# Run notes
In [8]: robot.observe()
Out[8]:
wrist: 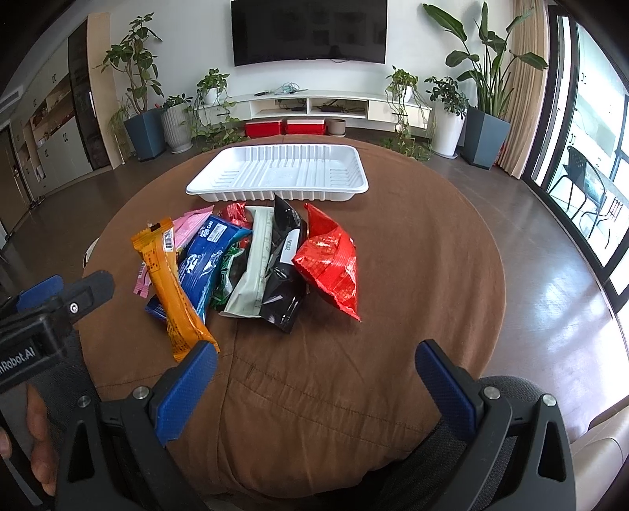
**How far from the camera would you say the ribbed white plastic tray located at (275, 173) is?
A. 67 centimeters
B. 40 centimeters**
B

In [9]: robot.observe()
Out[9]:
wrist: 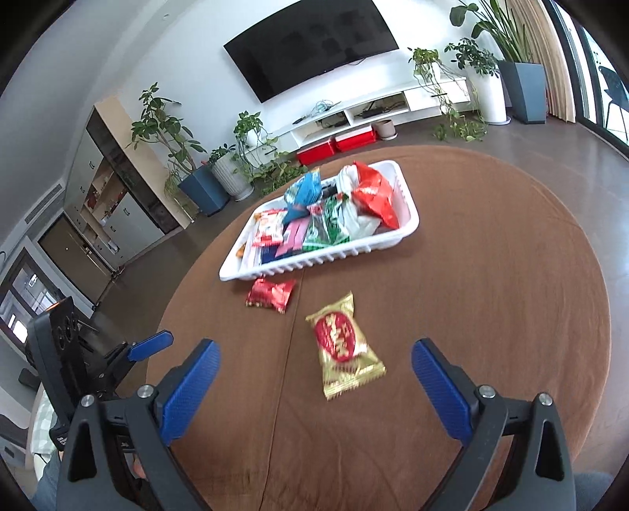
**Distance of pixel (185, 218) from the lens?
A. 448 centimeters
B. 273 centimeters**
B

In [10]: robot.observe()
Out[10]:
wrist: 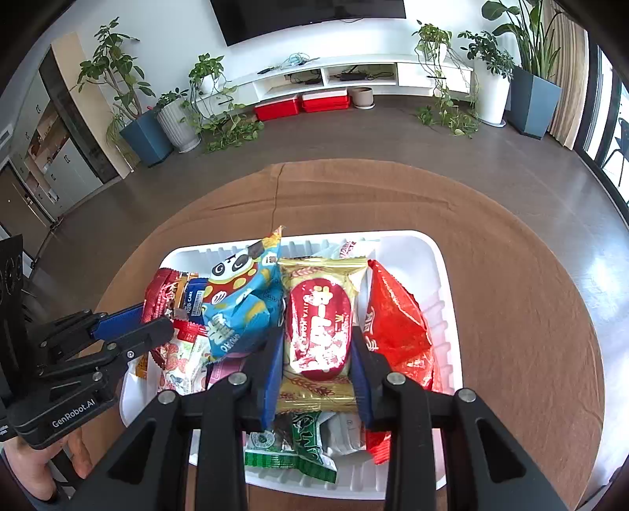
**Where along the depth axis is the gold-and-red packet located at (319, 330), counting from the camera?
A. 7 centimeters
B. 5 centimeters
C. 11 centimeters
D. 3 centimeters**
C

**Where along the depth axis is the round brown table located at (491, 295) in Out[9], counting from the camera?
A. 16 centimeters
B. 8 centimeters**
A

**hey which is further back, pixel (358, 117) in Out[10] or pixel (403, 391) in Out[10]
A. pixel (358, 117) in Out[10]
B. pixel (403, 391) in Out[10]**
A

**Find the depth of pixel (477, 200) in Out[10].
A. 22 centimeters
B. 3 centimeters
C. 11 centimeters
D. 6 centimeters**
A

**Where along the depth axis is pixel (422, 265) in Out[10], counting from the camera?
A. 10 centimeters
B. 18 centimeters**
B

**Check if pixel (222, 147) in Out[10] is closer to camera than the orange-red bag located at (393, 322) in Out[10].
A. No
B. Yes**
A

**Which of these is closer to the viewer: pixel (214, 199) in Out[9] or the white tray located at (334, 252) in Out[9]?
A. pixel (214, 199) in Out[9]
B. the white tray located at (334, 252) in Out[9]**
B

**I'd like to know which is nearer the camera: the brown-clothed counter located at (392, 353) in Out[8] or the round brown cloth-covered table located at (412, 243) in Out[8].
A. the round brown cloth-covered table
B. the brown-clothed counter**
B

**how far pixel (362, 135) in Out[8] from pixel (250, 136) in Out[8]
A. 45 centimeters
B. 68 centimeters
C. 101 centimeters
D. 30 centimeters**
C

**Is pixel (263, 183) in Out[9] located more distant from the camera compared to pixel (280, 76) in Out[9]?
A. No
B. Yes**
B

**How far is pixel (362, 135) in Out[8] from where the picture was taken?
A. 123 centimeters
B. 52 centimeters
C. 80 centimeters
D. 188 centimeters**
D

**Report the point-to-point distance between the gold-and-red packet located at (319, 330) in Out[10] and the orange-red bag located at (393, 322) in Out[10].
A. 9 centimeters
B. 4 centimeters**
B

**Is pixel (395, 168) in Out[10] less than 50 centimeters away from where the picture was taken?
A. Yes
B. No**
A

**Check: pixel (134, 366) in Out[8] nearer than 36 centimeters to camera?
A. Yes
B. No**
A

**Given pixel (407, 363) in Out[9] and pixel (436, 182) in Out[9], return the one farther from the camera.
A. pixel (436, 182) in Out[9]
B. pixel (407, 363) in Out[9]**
A

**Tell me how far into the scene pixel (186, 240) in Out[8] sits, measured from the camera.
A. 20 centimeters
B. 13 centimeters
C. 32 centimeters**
A

